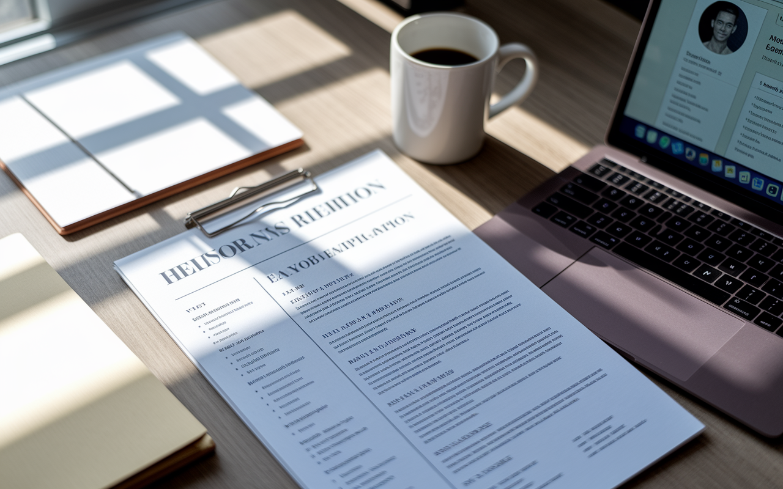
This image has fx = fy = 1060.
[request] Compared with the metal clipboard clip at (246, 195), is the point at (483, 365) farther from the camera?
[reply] No.
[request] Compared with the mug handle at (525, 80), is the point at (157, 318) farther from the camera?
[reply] No.
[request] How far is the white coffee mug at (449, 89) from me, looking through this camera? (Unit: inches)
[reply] About 27.2 in.
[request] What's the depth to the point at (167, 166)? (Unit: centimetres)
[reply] About 71.1 cm.
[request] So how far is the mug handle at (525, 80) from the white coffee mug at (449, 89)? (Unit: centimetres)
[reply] About 7.6 cm.
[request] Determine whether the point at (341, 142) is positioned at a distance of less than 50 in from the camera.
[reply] Yes.
